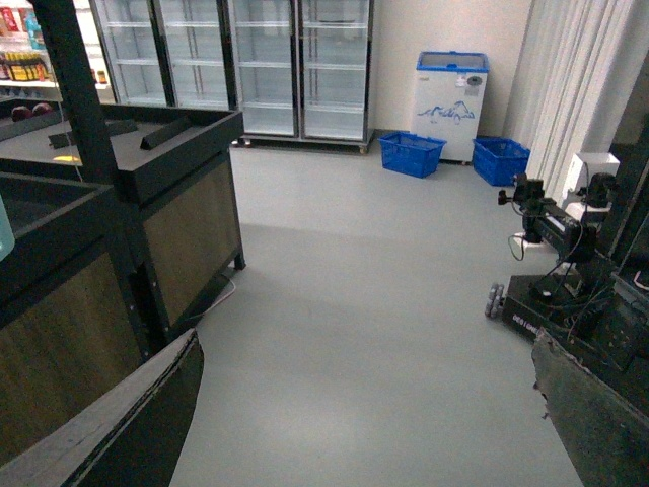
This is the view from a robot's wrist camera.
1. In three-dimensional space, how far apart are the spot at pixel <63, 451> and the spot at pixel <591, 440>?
approximately 10 cm
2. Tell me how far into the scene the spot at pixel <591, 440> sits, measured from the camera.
approximately 8 cm
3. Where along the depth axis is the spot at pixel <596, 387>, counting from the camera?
approximately 8 cm
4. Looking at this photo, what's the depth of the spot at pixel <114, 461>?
approximately 7 cm
